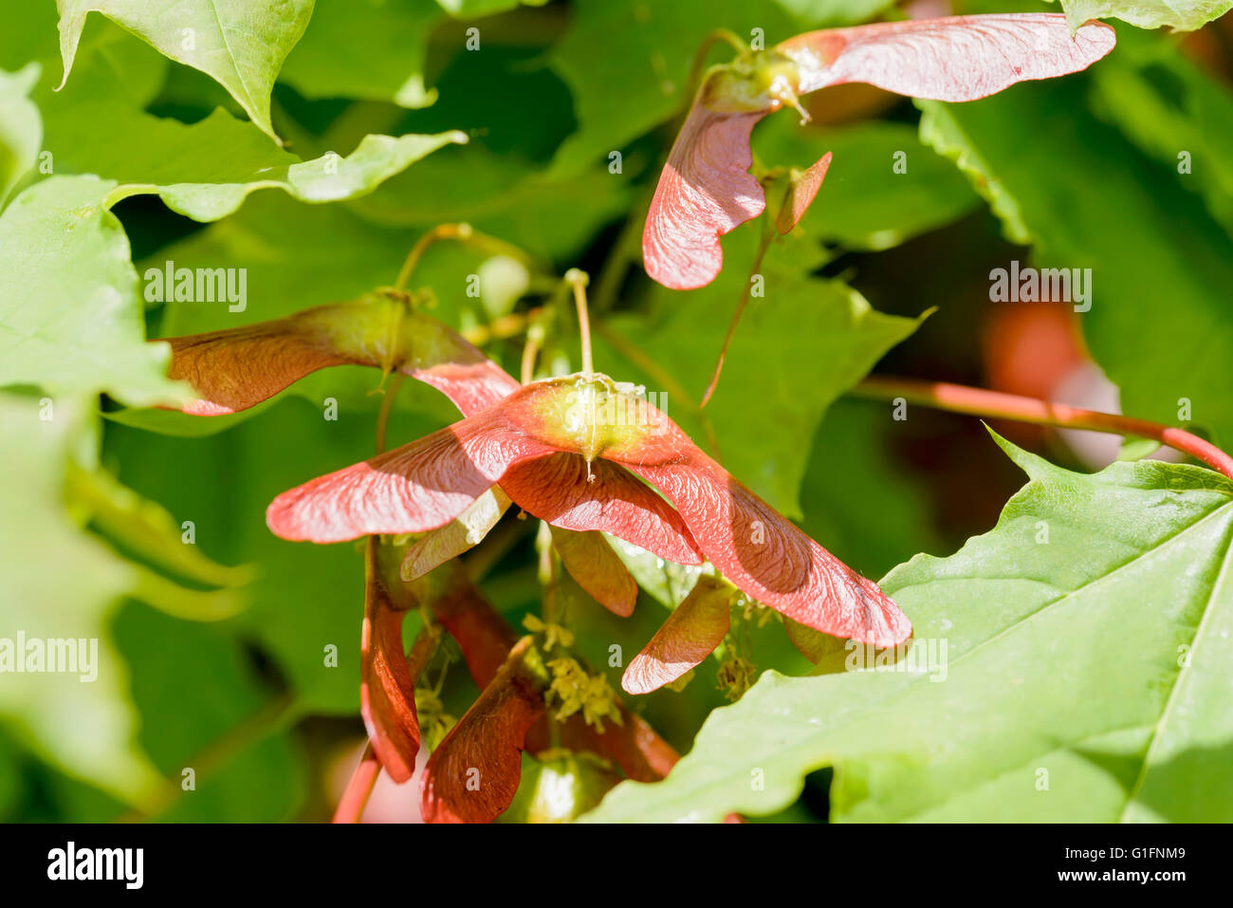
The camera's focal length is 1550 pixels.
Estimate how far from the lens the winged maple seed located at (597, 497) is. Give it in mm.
180 millimetres
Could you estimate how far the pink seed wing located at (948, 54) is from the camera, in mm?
195 millimetres
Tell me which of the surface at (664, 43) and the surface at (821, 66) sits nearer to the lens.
The surface at (821, 66)
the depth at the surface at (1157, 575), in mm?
201 millimetres
